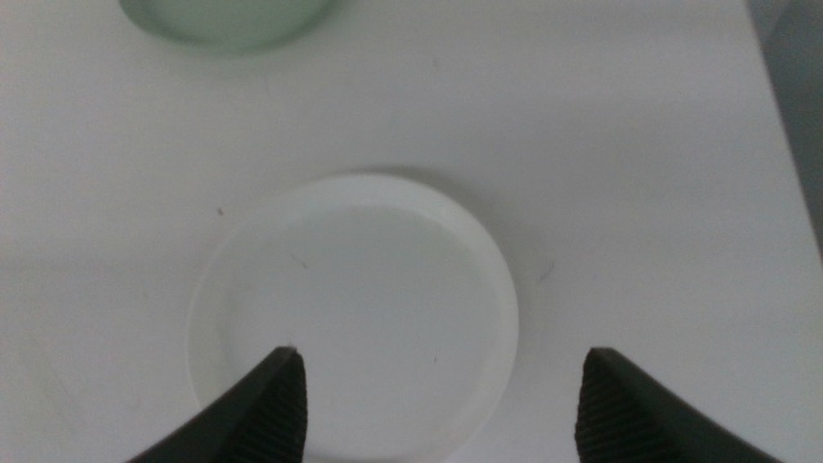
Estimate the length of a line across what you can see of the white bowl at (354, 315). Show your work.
Real size ≈ 18.7 cm
Edge pixels: (188, 318), (517, 318)
Size in the image = 517 - 188 = 329 px
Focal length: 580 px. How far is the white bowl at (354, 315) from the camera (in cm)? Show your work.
Depth = focal length × real size / size in the image = 580 × 18.7 / 329 = 33.0 cm
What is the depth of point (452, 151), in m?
0.387
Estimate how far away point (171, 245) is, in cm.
37.4
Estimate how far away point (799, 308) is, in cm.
32.1
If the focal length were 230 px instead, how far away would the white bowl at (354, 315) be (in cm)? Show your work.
Depth = focal length × real size / size in the image = 230 × 18.7 / 329 = 13.1 cm
